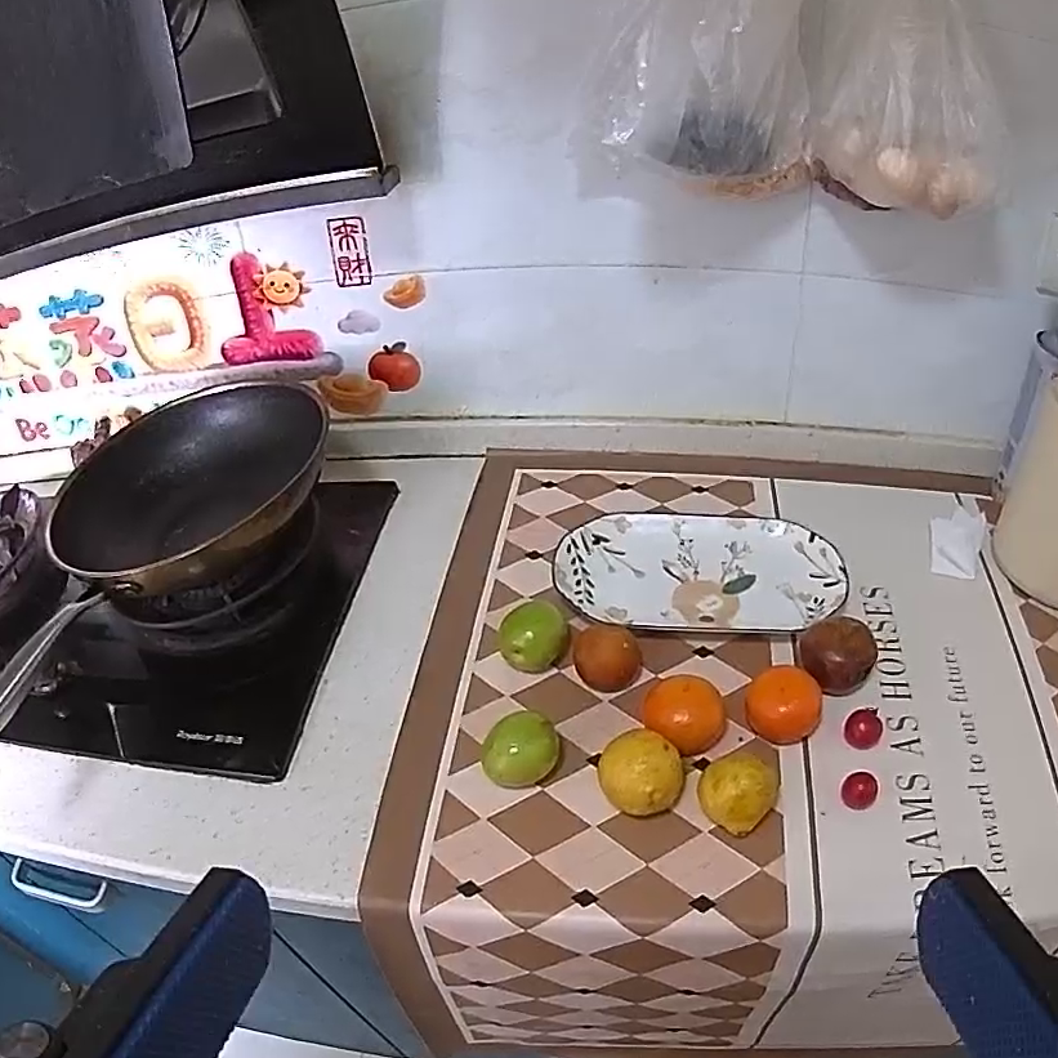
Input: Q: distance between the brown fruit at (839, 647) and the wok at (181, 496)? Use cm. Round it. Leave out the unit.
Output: 68
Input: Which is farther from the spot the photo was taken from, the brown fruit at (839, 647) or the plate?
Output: plate
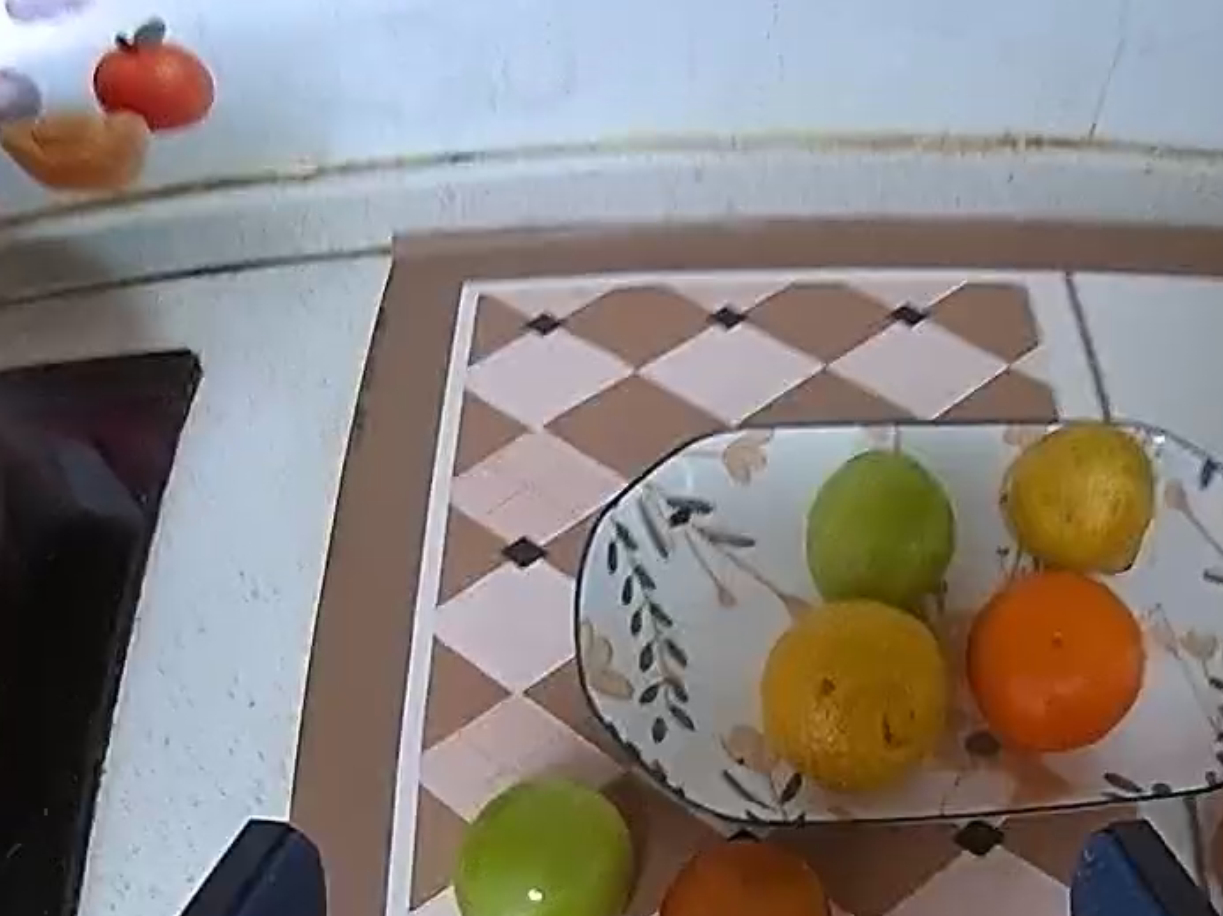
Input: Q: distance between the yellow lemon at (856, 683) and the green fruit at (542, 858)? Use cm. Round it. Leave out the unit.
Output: 11
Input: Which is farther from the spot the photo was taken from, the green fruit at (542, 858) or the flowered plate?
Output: flowered plate
